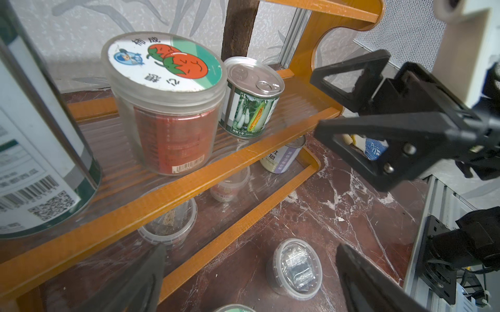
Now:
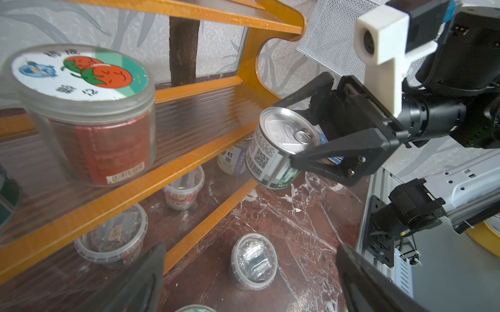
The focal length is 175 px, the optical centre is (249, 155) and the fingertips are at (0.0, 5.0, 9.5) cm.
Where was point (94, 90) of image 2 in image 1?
[176, 80]
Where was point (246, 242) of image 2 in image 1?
[289, 247]
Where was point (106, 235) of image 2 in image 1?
[161, 219]
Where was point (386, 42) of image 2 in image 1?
out of view
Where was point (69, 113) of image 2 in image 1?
[153, 102]
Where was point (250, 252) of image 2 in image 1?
[293, 259]
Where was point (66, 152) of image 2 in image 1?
[142, 140]
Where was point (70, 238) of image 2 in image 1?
[141, 222]
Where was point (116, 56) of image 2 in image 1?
[190, 45]
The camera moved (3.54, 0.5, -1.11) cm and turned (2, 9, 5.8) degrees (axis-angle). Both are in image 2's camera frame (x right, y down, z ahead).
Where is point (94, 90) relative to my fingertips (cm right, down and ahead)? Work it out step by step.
Match in image 1: (176, 80)
Lens distortion: small
Without the rotation = (176, 80) rotated by (-2, -9, -5.8) degrees = (135, 91)
Parallax in x = 135 − 94 = 41 px
Pixels from centre = 135 − 249 = -114 px
Depth = (focal length × move right − pixels from centre × move ahead) / parallax = (175 × 3.54 − (-114) × (-1.11)) / 41 = (619.5 − 126.54) / 41 = 492.96 / 41 = 12.0 cm
Right of the camera ≈ -10.6 cm
Down from the camera ≈ -4.1 cm
From the fingertips = (right, down, depth) − fingertips = (-10.6, -4.1, 12.0) − (0.0, 5.0, 9.5) = (-10.6, -9.1, 2.5) cm
Between the fingers? no
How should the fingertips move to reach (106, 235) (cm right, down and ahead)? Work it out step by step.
Match in image 1: (161, 219)
Lens distortion: small
Without the rotation = (161, 219) rotated by (-2, -9, -5.8) degrees = (130, 244)
Parallax in x = 130 − 106 = 24 px
Pixels from centre = 130 − 249 = -119 px
Depth = (focal length × move right − pixels from centre × move ahead) / parallax = (175 × 3.54 − (-119) × (-1.11)) / 24 = (619.5 − 132.09) / 24 = 487.41 / 24 = 20.3 cm
Right of the camera ≈ -16.6 cm
Down from the camera ≈ 8.8 cm
From the fingertips = (right, down, depth) − fingertips = (-16.6, 8.8, 20.3) − (0.0, 5.0, 9.5) = (-16.6, 3.8, 10.8) cm
Between the fingers? no
